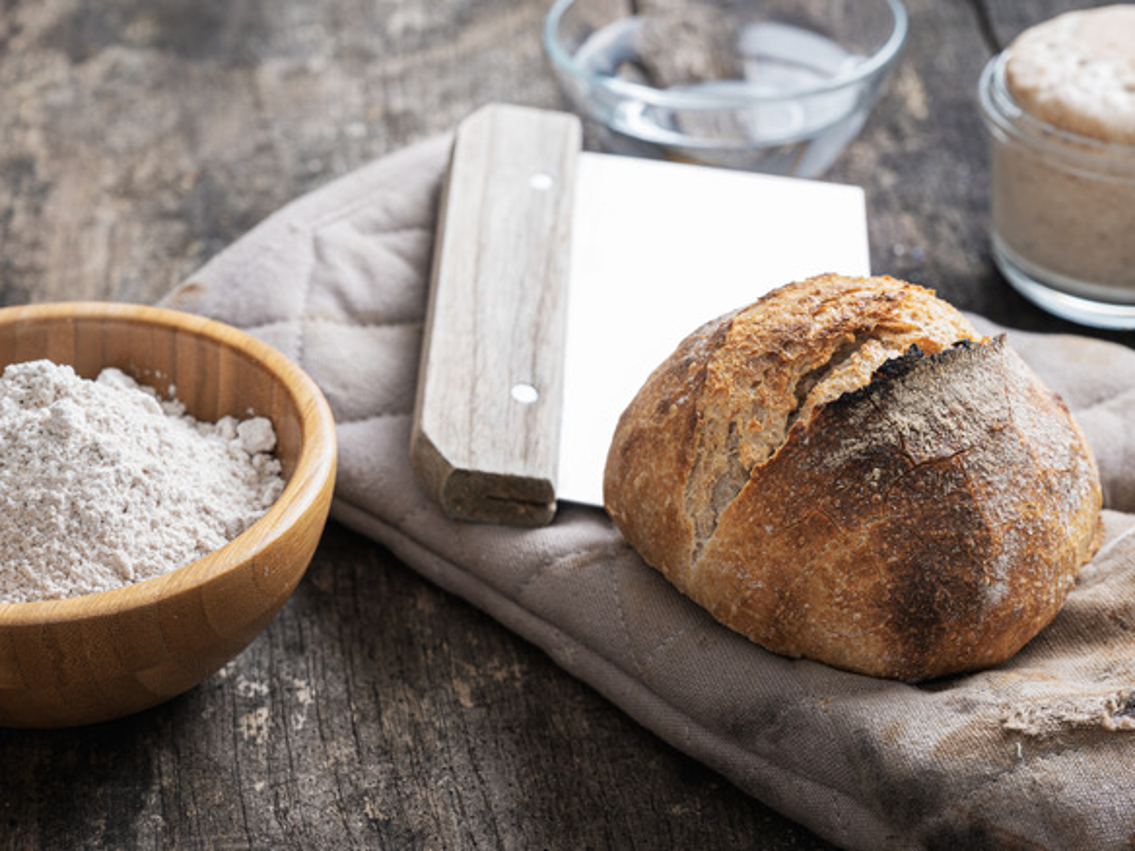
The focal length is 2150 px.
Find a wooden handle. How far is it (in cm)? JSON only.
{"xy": [500, 319], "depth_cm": 66.9}
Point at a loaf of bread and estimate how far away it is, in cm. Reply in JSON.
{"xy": [858, 482], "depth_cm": 57.4}
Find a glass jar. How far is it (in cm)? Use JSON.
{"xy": [1124, 214], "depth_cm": 73.4}
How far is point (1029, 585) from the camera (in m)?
0.585
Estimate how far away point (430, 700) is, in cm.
61.5
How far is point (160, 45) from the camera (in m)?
0.913
